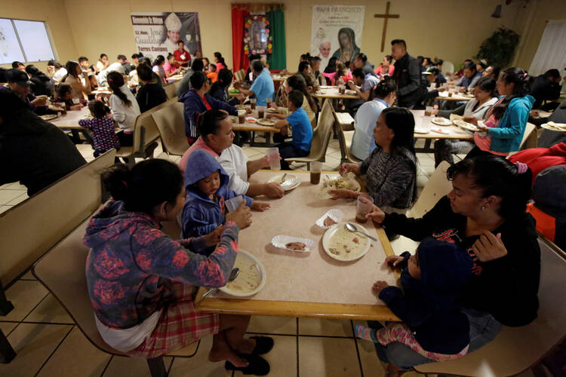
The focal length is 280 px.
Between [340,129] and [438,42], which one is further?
[438,42]

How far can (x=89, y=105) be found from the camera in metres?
3.37

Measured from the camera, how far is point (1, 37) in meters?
7.69

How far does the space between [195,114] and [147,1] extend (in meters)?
8.35

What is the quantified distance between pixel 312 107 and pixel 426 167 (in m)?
2.14

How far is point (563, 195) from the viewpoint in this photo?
4.89 ft

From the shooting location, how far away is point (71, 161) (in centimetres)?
242

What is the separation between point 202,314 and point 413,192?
1.63 meters

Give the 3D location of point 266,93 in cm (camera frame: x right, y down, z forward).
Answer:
(-31, -176, 509)

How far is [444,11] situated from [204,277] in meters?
11.1

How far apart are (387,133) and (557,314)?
127 cm

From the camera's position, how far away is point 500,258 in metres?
1.09

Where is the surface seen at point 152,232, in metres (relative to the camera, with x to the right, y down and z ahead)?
(-0.51, 0.17, 1.09)

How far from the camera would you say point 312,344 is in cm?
185

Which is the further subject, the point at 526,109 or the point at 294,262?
the point at 526,109

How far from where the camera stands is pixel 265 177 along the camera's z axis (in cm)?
217

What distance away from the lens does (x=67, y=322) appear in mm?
2004

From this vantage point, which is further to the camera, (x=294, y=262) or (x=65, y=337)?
(x=65, y=337)

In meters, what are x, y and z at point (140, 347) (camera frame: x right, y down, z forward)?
(-0.65, 0.73, 1.26)

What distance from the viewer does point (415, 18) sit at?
8.80m

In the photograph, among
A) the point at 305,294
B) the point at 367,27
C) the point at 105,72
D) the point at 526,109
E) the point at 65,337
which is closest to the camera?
the point at 305,294

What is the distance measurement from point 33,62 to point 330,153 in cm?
988

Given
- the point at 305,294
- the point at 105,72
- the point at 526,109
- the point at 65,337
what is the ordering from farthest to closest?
the point at 105,72 > the point at 526,109 > the point at 65,337 > the point at 305,294
